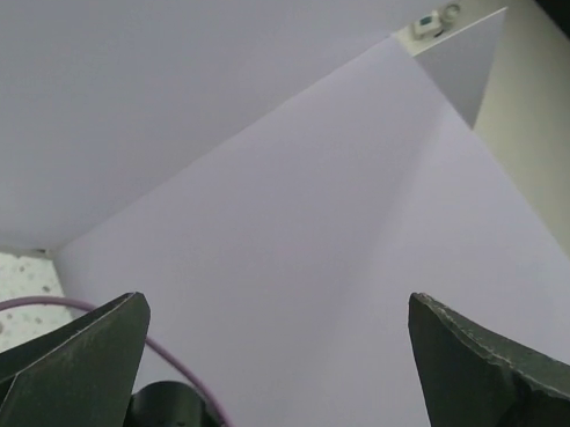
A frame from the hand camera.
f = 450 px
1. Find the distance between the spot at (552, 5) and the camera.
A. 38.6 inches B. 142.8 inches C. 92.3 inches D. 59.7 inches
C
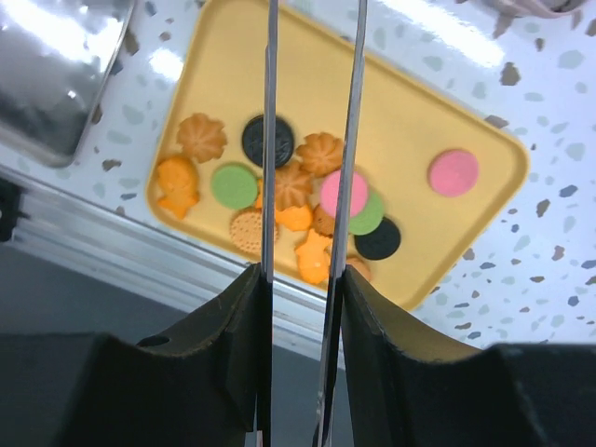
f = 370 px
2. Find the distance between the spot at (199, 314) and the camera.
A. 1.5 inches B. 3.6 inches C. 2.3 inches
B
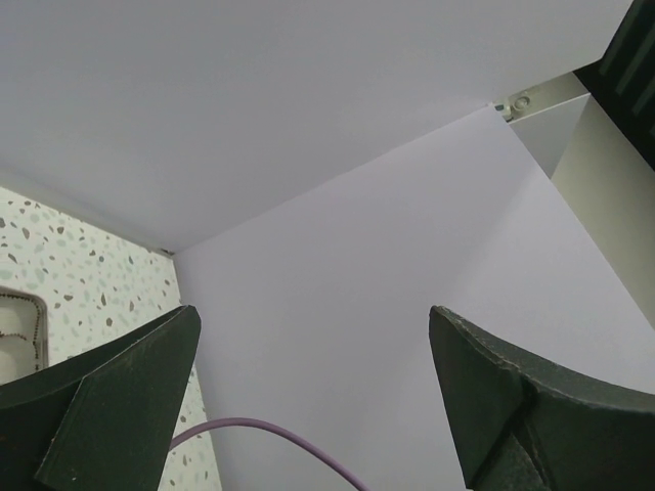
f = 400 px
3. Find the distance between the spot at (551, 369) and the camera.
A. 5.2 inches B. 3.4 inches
B
